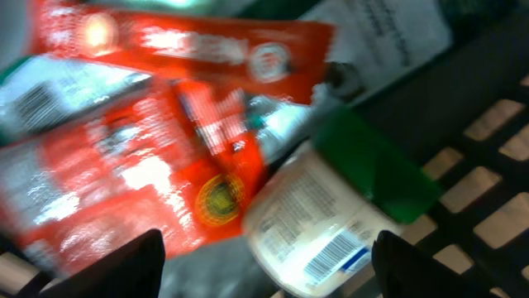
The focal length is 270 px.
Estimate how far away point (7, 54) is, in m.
0.145
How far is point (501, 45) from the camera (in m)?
0.143
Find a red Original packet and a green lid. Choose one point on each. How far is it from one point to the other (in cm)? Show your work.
Red Original packet: pixel (261, 56), depth ≈ 10.5 cm
Green lid: pixel (366, 160), depth ≈ 11.3 cm
Gap in the image plane ≈ 6.0 cm
Depth gap = 11.3 − 10.5 = 0.8 cm
Straight-line distance = √(gap in the image plane² + depth gap²) = √(6.0² + 0.8²) = 6.1 cm
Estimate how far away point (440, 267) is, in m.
0.066
